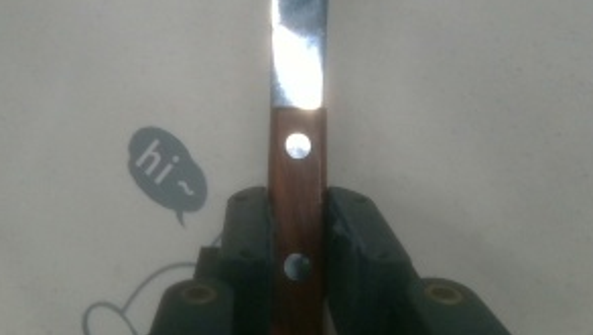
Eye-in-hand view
**What distance is the printed rabbit drawing at column 108, row 329 from the camera at?**
About 12.9 centimeters

**Can you see whether the steel-bladed knife at column 297, row 224 or the surface at column 579, row 246 is farther from the camera?**
The surface at column 579, row 246

**What depth does the camera see the surface at column 165, row 252 at?**
About 13.1 centimeters

**What's the z-distance of the surface at column 419, row 285 from the camera?**
About 7.1 centimeters

